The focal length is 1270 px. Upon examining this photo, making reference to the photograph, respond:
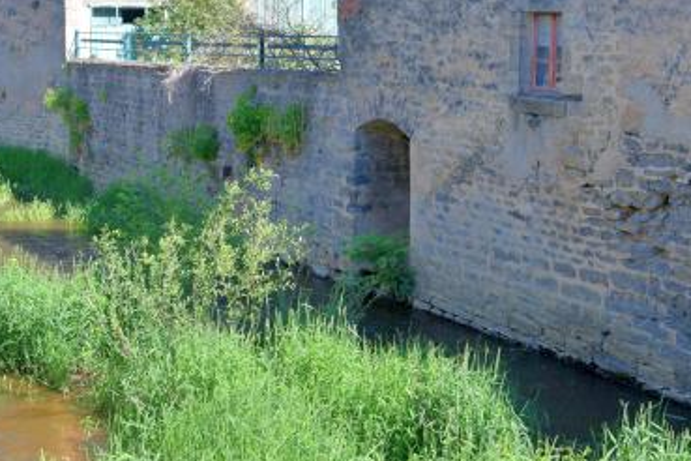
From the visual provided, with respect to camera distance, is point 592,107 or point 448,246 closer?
point 592,107

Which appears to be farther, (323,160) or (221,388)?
(323,160)

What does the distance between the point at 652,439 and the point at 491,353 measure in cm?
314

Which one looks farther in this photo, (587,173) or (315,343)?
(587,173)

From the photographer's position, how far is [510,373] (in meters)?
10.6

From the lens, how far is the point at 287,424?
7.41 metres

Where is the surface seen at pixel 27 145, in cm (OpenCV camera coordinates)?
(-512, -138, 2046)

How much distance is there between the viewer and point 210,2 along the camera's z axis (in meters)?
19.9

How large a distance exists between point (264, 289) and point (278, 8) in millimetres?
12267

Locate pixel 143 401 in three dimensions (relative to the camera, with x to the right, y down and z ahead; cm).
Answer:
(-135, 114, 860)

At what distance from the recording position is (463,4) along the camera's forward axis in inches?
469

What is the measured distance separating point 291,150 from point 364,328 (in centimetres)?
331

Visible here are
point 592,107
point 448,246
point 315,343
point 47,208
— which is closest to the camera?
point 315,343

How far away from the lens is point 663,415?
945 centimetres

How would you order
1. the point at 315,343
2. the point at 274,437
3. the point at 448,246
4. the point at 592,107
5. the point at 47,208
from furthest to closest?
the point at 47,208, the point at 448,246, the point at 592,107, the point at 315,343, the point at 274,437

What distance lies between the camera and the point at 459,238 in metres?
12.3

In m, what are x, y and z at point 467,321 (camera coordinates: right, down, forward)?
(1.18, 0.88, 12.31)

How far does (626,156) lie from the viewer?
33.8ft

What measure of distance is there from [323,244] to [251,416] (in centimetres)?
676

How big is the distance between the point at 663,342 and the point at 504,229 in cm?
218

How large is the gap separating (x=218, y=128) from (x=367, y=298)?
3.62 metres

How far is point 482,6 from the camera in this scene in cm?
1169

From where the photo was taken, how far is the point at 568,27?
10767mm
